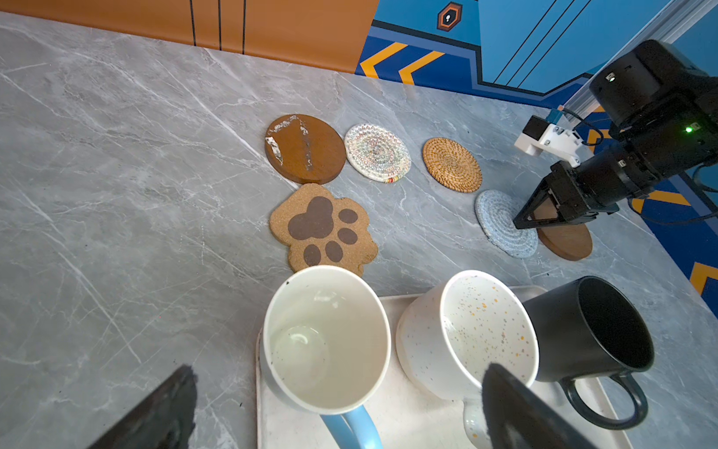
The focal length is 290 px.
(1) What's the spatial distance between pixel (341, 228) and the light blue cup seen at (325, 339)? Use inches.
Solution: around 4.7 inches
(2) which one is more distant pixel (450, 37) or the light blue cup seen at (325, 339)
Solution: pixel (450, 37)
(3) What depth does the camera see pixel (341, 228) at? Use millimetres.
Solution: around 349 millimetres
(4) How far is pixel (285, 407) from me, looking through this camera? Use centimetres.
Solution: around 24.9 centimetres
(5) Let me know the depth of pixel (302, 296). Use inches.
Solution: around 8.9 inches
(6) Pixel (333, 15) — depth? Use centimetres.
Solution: around 46.2 centimetres
